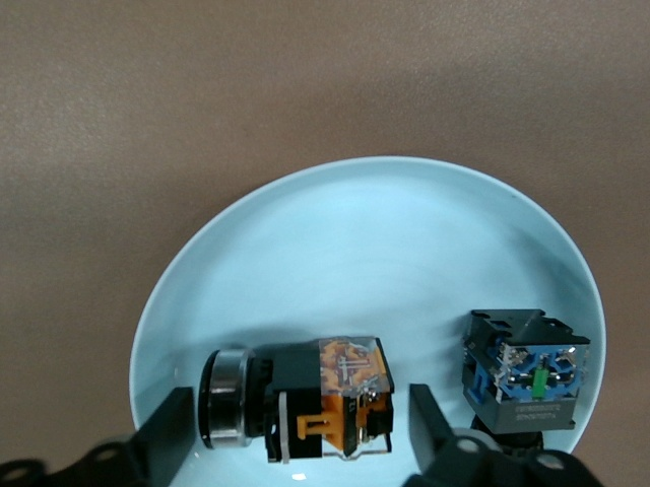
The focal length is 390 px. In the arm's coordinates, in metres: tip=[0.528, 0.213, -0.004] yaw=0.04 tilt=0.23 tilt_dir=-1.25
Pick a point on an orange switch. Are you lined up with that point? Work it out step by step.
Orange switch: at (300, 401)
Going straight down, the gripper lands at: (303, 396)
Offset right in the picture: about 0.000 m
Offset up in the picture: about 0.021 m
Picture right, in the arm's axes = (cos(yaw), sin(yaw)) = (cos(0.04), sin(0.04)) = (0.999, 0.040)
Picture up, in the arm's axes = (-sin(yaw), cos(yaw)) = (-0.040, 0.999)
Move = offset right * picture right + offset up * picture up = 0.000 * (0.999, 0.040) + 0.021 * (-0.040, 0.999) = (-0.001, 0.021) m
New position = tip + move = (0.528, 0.213) + (-0.001, 0.021) = (0.527, 0.234) m
Length of the move = sqrt((-0.001)^2 + 0.021^2) = 0.021 m
Lined up (within 0.02 m)? 0.021 >= 0.02, so no
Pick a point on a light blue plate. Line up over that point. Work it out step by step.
Light blue plate: at (345, 233)
Going straight down, the gripper lands at: (303, 396)
Offset right in the picture: about 0.019 m
Offset up in the picture: about 0.069 m
Picture right, in the arm's axes = (cos(yaw), sin(yaw)) = (cos(0.04), sin(0.04)) = (0.999, 0.040)
Picture up, in the arm's axes = (-sin(yaw), cos(yaw)) = (-0.040, 0.999)
Move = offset right * picture right + offset up * picture up = 0.019 * (0.999, 0.040) + 0.069 * (-0.040, 0.999) = (0.016, 0.070) m
New position = tip + move = (0.528, 0.213) + (0.016, 0.070) = (0.544, 0.283) m
Length of the move = sqrt(0.016^2 + 0.070^2) = 0.072 m
Lined up to begin with (within 0.02 m)? 0.072 >= 0.02, so no
